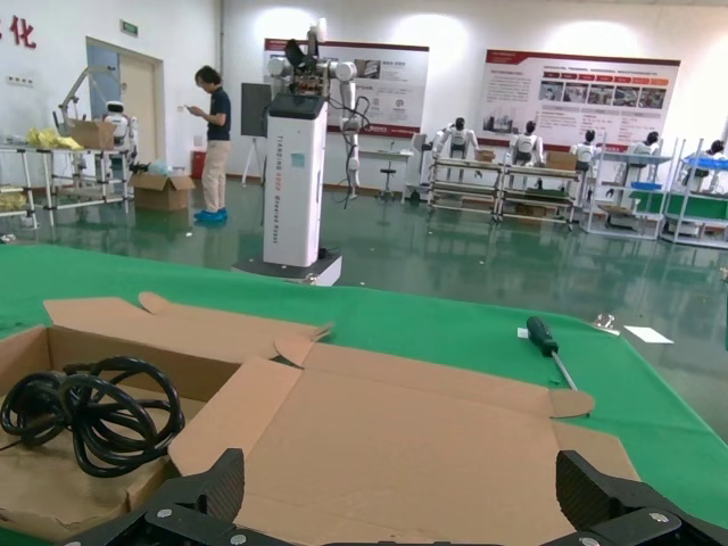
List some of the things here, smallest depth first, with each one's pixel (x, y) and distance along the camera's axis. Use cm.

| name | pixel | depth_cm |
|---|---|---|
| open cardboard box | [339, 444] | 33.9 |
| coiled black cable | [114, 433] | 33.9 |
| green screwdriver | [539, 333] | 65.7 |
| white humanoid robot | [305, 85] | 253.3 |
| white paper sheet | [647, 334] | 285.0 |
| yellow plastic bag | [47, 138] | 398.0 |
| brown cardboard carton | [90, 134] | 461.4 |
| white humanoid robot | [125, 134] | 508.1 |
| brown cardboard carton | [151, 191] | 525.8 |
| metal shelf rack | [680, 228] | 546.3 |
| white humanoid robot | [628, 173] | 559.5 |
| white humanoid robot | [586, 151] | 576.4 |
| brown cardboard carton | [555, 159] | 594.8 |
| metal shelf rack | [604, 218] | 599.1 |
| white humanoid robot | [527, 148] | 606.2 |
| red white wall poster | [567, 96] | 607.9 |
| red white wall poster | [393, 77] | 641.6 |
| white humanoid robot | [461, 139] | 641.9 |
| brown cardboard carton | [482, 155] | 646.4 |

